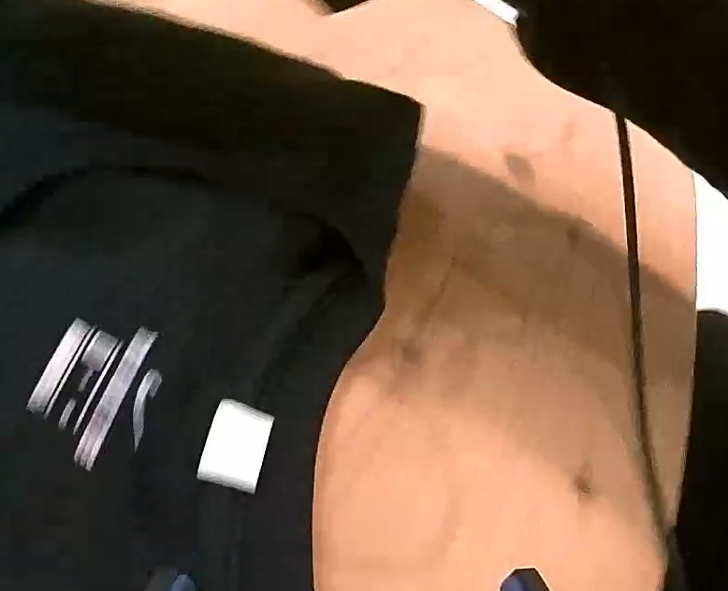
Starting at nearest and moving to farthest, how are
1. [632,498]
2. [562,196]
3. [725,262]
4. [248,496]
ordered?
[248,496], [632,498], [562,196], [725,262]

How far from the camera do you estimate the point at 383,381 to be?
0.177 metres

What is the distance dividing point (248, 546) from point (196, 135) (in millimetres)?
142

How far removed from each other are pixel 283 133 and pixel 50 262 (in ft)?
0.332

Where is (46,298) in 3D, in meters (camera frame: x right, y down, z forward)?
(-0.089, -0.003, 0.146)

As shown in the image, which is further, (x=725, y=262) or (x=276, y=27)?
(x=725, y=262)

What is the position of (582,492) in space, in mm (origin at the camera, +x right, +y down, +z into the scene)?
(79, 68, 187)

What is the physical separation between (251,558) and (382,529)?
3.9 cm

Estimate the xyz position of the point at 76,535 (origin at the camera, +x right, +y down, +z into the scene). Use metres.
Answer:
(-0.070, 0.054, 0.117)

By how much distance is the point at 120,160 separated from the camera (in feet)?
0.591

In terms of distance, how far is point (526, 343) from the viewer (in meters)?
0.213

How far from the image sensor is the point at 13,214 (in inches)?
6.12

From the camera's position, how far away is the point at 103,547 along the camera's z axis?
11.8cm

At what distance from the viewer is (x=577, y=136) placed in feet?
1.099

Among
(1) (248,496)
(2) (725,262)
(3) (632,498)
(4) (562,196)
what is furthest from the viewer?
(2) (725,262)

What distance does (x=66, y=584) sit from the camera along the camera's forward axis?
10.9cm

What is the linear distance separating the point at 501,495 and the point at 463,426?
0.025 m

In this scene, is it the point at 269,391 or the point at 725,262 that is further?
the point at 725,262

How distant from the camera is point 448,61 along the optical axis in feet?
1.032

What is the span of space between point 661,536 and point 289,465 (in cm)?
15.5

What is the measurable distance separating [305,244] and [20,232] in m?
0.092

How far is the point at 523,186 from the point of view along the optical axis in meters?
0.272

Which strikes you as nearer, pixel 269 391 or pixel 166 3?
pixel 269 391
